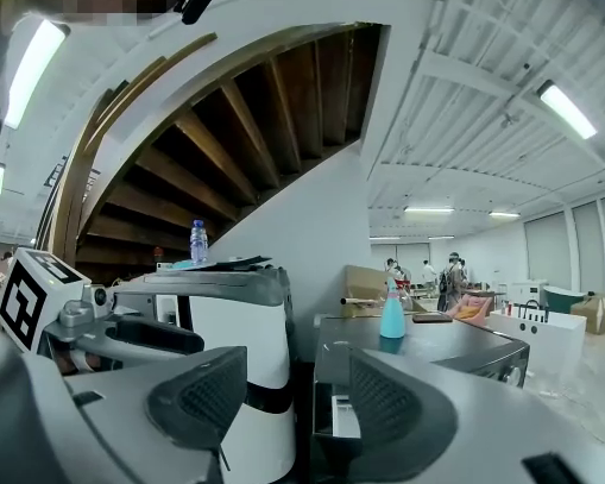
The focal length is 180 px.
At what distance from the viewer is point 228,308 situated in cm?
46.5

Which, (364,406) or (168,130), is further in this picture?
(168,130)

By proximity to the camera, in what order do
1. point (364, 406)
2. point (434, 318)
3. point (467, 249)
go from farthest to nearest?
point (467, 249) > point (434, 318) > point (364, 406)

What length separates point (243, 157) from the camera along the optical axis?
4.266 feet

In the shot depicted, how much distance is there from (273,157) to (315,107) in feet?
1.90

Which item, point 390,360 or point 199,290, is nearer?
point 390,360

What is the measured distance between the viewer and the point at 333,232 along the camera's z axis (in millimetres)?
1841

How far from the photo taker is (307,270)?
177.2 cm

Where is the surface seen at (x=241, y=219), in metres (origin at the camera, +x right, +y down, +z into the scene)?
(-0.639, -0.245, 1.838)

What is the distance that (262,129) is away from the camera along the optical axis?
122.3cm

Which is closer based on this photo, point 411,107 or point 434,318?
point 434,318

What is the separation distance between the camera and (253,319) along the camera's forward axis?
48.8cm

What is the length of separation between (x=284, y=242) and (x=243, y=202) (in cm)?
59.9

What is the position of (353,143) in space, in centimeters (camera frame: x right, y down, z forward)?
(58.4, -114.4, 191.1)

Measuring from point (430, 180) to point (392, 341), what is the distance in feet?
11.11

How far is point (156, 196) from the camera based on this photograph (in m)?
1.04

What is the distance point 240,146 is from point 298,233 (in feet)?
3.17

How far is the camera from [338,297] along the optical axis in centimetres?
172.7

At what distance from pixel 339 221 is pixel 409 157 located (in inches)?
63.57

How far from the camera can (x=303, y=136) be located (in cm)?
152.3

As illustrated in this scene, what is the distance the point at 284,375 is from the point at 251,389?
14.0 cm

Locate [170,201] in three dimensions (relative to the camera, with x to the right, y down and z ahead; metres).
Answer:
(-1.010, -0.329, 1.189)

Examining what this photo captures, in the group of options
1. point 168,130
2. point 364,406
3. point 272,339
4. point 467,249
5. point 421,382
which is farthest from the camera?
point 467,249
